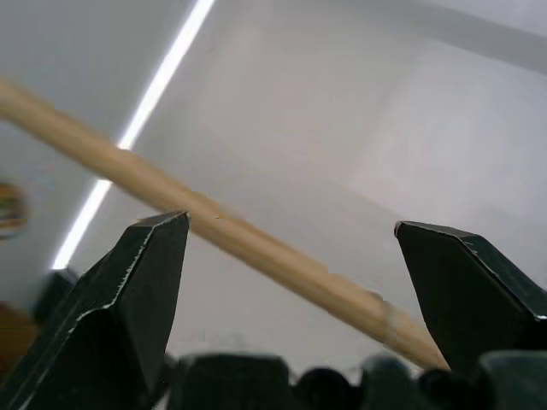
Compute the depth of the point at (181, 231) in camera coordinates.
1) 29.0 cm 2) 16.8 cm 3) 9.8 cm
3) 9.8 cm
Checking: how far is the point at (180, 370) from the point at (532, 291)?
1) 6.5 cm 2) 56.8 cm 3) 13.4 cm 4) 27.6 cm
1) 6.5 cm
I'm trying to figure out how much farther back the point at (439, 344) is than the point at (532, 291). Any idea?
1) 2.1 cm 2) 4.4 cm
1) 2.1 cm
How far from the camera would you say the point at (499, 292) is?
1) 3.9 cm 2) 6.4 cm 3) 10.4 cm 4) 16.9 cm
2) 6.4 cm
What's the depth of the point at (180, 370) in this frame?
1) 5.2 cm 2) 8.5 cm
1) 5.2 cm
How far away from the viewer does the point at (181, 366) sit?
1) 10.9 cm 2) 3.7 cm 3) 5.3 cm 4) 7.6 cm
3) 5.3 cm
